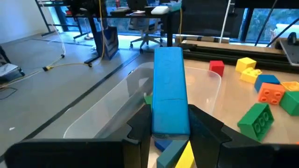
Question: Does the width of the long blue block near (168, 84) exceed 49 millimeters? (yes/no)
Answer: no

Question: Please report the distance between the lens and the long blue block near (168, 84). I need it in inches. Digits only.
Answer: 4.2

